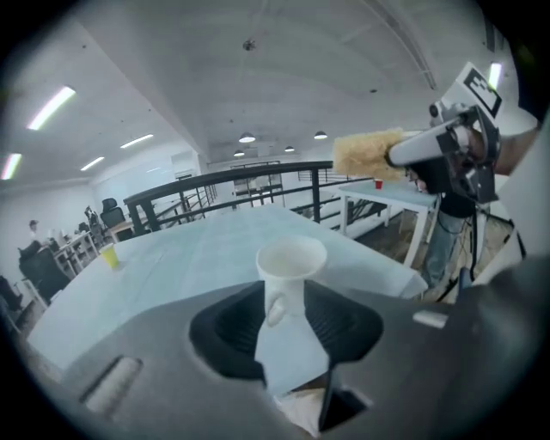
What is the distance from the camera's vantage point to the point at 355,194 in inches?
39.56

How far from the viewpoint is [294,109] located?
3735 mm

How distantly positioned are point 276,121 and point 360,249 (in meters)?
5.585

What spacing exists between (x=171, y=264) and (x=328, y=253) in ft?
1.482

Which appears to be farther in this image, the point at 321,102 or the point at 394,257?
the point at 321,102

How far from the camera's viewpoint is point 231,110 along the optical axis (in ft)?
10.423

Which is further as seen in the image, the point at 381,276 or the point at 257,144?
the point at 257,144

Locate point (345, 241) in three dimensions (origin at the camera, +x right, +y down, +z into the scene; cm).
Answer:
(18.0, 6.0, 33.5)

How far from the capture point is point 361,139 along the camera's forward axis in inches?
4.51

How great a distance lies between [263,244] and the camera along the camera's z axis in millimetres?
381

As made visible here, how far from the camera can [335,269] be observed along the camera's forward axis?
0.248 m

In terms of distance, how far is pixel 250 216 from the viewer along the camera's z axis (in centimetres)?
64.4

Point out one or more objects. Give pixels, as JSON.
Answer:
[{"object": "white cup", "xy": [292, 257]}]

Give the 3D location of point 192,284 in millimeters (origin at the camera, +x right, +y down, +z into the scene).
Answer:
(-195, 147, 240)

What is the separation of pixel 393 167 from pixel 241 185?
6938 millimetres

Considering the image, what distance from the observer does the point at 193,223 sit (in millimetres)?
665

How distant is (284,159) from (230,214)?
697.7cm

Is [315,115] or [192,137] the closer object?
[192,137]
